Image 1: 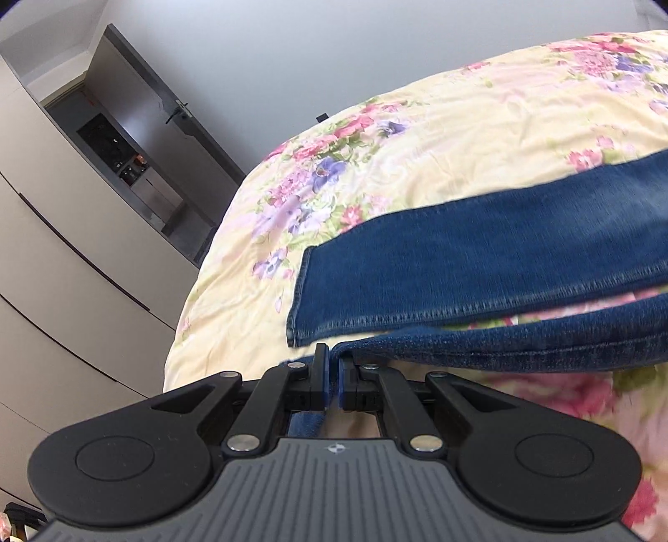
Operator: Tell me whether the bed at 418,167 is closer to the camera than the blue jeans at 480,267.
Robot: no
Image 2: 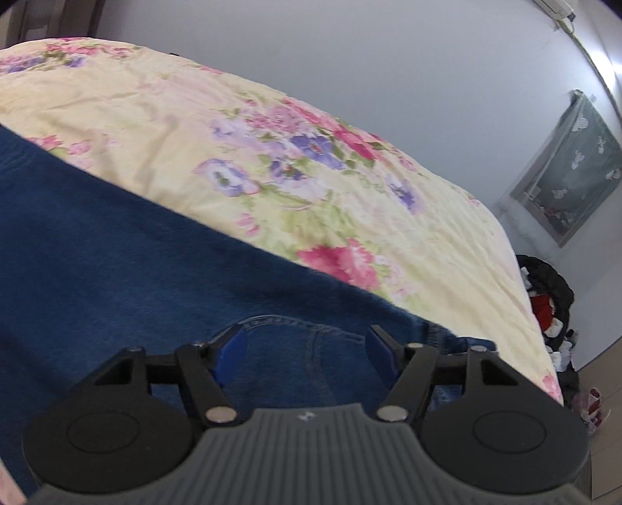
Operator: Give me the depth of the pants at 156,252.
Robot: Seen from the camera, the pants at 156,252 lies at a depth of 21.4 cm.
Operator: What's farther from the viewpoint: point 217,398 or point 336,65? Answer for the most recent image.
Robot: As for point 217,398 and point 336,65, the farther away is point 336,65.
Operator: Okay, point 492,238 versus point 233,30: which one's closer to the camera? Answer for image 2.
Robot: The nearer to the camera, of point 492,238 and point 233,30, is point 492,238.
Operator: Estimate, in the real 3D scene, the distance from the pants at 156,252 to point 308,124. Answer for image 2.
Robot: The segment joining the pants at 156,252 and point 308,124 has a length of 43.5 cm.
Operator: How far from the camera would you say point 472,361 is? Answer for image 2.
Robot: From the lens, point 472,361 is about 7.7 cm away.
